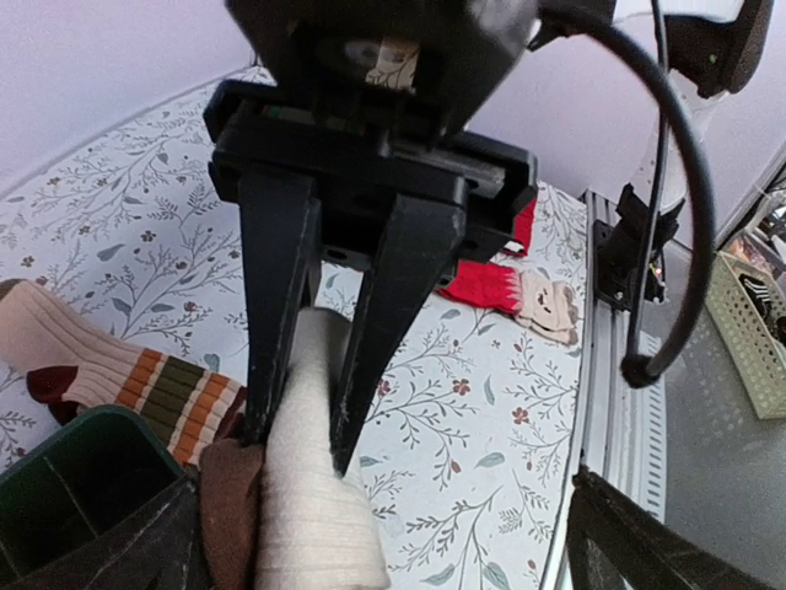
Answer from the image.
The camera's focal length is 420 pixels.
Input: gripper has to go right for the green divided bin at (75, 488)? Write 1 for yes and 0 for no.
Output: 0
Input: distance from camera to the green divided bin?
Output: 7.3in
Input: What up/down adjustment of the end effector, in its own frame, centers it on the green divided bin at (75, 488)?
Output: down 4.0in
